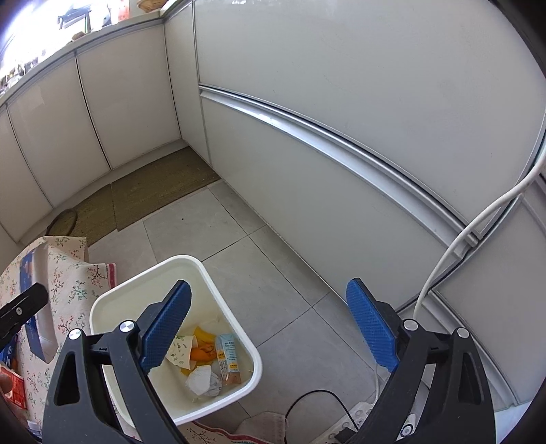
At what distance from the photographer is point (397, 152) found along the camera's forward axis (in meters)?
0.193

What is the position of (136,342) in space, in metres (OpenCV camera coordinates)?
(-0.052, 0.045, 0.060)

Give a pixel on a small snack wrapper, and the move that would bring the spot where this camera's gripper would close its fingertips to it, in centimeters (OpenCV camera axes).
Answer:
(228,356), offset (-8.7, 23.4, 24.3)

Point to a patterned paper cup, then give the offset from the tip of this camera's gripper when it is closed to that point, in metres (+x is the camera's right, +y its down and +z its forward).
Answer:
(180, 349), offset (-0.204, 0.245, 0.261)

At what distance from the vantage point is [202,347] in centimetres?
41.6

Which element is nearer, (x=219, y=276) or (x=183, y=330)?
(x=183, y=330)

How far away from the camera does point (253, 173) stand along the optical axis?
50.1cm

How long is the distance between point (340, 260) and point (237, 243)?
349 millimetres

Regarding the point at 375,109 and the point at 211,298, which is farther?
the point at 211,298

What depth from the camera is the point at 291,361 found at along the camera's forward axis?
42.0cm

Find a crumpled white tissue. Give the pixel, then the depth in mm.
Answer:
(203, 379), 334 mm

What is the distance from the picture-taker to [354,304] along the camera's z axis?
100 mm

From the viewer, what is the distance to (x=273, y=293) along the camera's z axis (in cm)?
53.6

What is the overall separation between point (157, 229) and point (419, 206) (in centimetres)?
73.7

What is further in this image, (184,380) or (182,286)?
(184,380)

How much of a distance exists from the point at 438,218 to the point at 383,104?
5.53 inches

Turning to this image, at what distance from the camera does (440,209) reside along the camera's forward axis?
171mm

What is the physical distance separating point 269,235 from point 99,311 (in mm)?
517

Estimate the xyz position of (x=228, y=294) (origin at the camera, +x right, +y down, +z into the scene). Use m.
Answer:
(-0.108, 0.181, 0.531)

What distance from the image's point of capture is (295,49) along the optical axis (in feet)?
0.711
